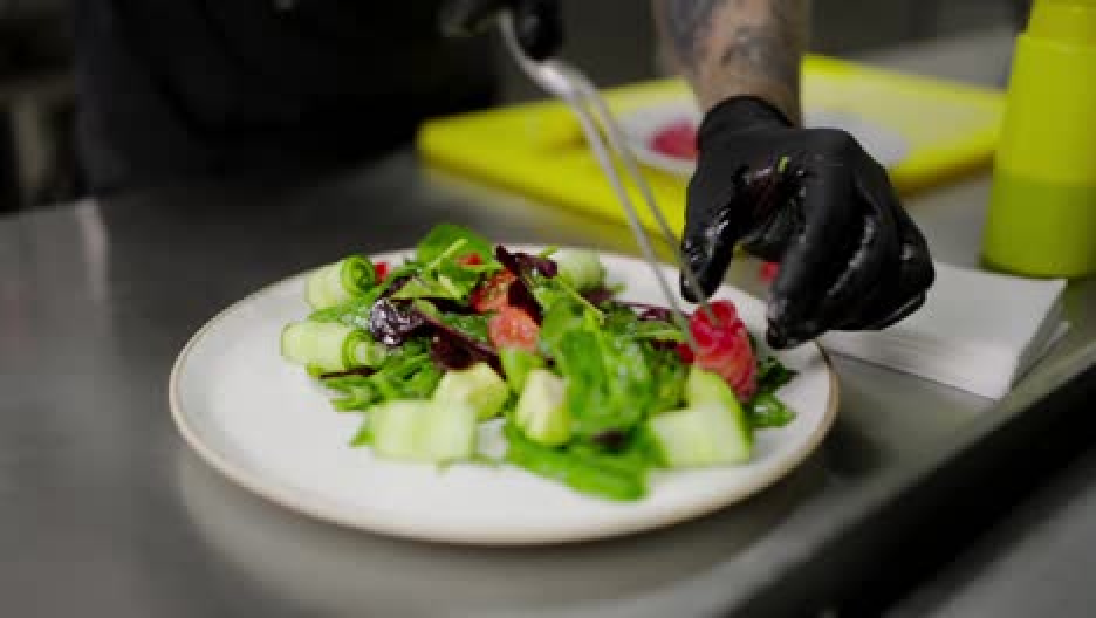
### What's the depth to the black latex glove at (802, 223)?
31.4 inches

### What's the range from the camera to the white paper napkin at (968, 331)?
34.0 inches

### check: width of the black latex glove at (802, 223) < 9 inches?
yes

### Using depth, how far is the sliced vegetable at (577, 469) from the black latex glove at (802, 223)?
6.6 inches

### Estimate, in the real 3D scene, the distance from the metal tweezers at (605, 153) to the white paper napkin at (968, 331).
9.2 inches

